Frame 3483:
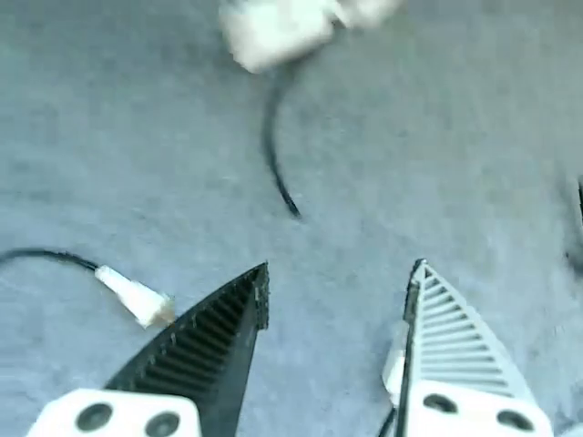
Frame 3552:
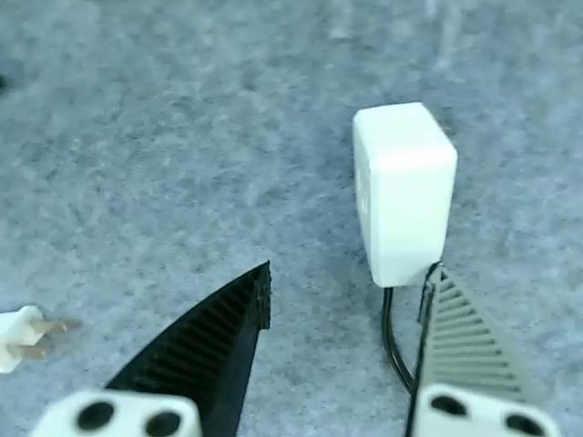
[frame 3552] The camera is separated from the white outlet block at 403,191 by 0.107 meters.
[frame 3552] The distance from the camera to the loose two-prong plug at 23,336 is 0.159 meters.
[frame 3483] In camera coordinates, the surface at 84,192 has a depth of 0.227 meters.
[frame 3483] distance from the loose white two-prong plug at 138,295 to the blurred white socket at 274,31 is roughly 0.161 meters
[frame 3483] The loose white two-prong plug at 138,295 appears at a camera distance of 0.236 meters.
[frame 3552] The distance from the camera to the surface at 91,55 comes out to 0.114 meters.
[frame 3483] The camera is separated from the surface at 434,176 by 0.244 meters.
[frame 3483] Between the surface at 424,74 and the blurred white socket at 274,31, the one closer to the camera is the blurred white socket at 274,31.
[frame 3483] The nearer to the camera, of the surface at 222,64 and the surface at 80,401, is the surface at 80,401.
